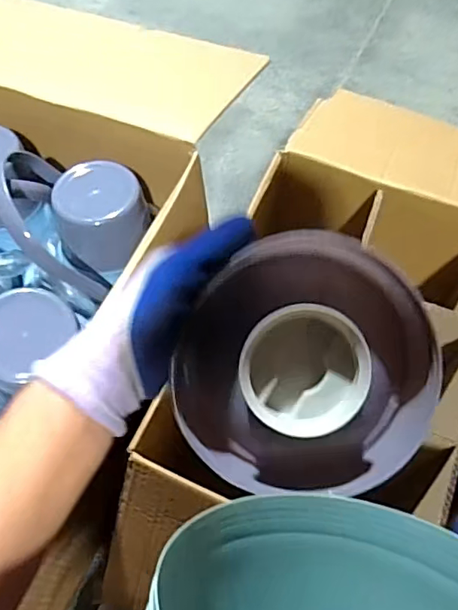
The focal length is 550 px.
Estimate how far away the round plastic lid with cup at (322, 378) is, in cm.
34.4
